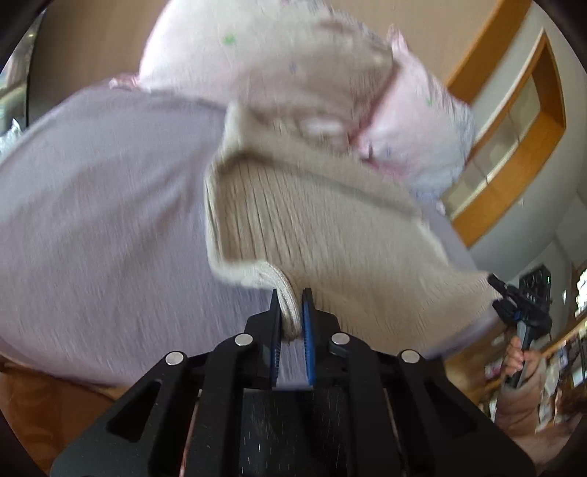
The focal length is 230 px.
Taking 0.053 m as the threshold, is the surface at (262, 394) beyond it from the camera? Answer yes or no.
Yes

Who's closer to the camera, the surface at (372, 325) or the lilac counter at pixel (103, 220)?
The lilac counter at pixel (103, 220)

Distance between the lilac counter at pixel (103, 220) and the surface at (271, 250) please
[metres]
0.157 m

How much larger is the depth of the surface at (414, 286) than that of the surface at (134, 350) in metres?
0.156 m

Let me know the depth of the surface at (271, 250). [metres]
0.201 m

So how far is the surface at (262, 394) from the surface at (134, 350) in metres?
0.092 m

